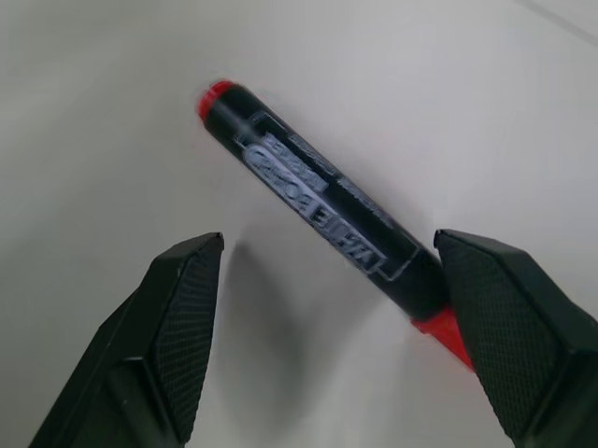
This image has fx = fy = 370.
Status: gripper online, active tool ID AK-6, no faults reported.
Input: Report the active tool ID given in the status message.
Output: AK-6
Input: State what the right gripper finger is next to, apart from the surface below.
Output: The red end of a marker
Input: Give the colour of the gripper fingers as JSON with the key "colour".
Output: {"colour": "black"}
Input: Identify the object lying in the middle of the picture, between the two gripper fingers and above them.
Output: It is a marker pen.
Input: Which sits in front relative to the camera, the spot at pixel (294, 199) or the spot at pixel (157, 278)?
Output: spot at pixel (157, 278)
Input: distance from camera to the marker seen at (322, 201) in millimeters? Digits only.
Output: 112
